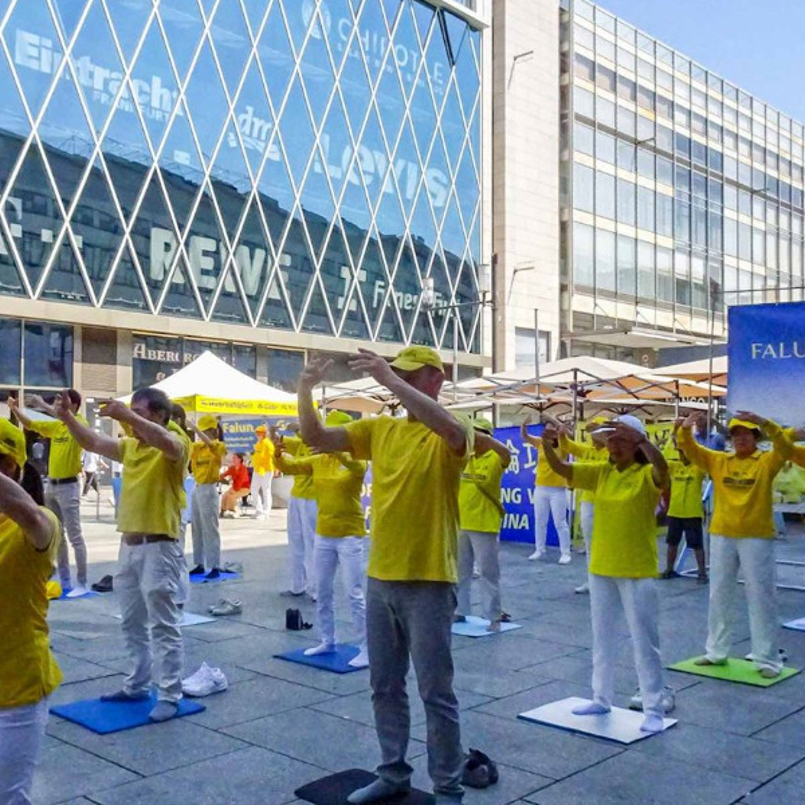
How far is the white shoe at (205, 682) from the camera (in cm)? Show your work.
Edges: (182, 681), (228, 681)
Actual span across the view ≈ 31.5 cm
Span in the image = 228 - 182 = 46 px
Focal length ≈ 980 px
Depth = focal length × actual span / span in the image = 980 × 31.5 / 46 = 671.1 cm
